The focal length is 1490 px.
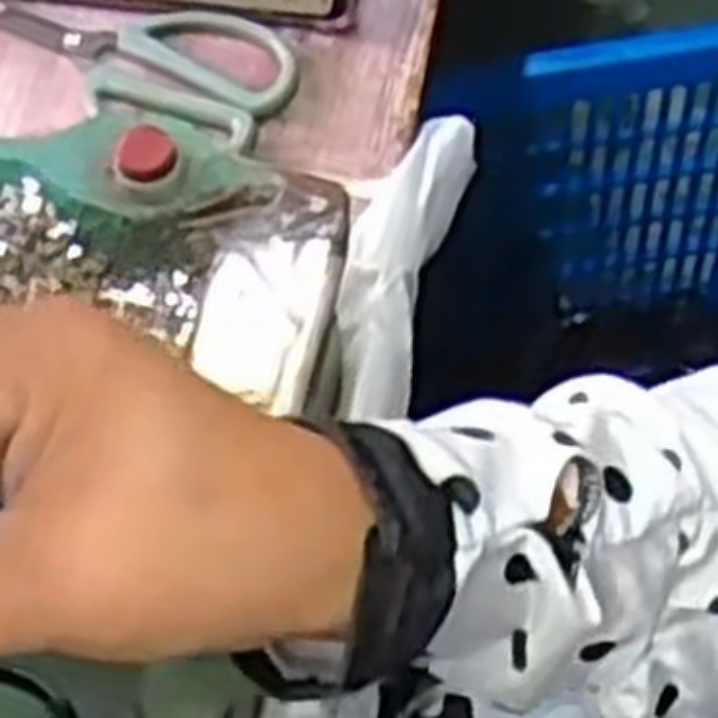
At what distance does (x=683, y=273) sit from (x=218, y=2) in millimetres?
791

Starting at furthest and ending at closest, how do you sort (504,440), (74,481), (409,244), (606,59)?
1. (606,59)
2. (409,244)
3. (504,440)
4. (74,481)

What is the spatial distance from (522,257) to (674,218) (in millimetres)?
135

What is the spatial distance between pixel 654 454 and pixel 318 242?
0.171 meters

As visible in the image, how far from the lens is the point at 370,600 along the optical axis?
29.3 centimetres

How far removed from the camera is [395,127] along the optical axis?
597 millimetres

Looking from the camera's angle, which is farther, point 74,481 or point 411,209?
point 411,209

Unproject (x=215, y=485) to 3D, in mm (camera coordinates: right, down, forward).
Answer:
(-26, 23, 276)

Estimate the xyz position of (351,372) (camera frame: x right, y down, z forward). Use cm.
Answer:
(-0.3, 0.5, 54.7)

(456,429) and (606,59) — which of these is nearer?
(456,429)

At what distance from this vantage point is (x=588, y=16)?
1658mm

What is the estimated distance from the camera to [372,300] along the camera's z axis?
553 mm

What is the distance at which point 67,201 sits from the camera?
499 mm

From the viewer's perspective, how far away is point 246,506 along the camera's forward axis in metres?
0.276

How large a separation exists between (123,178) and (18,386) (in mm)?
229

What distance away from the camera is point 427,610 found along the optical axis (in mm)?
299

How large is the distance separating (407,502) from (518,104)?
80.3 centimetres

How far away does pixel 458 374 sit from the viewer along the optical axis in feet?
4.553

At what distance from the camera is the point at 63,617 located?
0.273 metres

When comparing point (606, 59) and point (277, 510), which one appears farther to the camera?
point (606, 59)

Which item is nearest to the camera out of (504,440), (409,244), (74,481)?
(74,481)

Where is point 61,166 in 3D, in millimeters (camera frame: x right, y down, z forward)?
(-100, -65, 510)

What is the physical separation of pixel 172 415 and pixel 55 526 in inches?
1.10
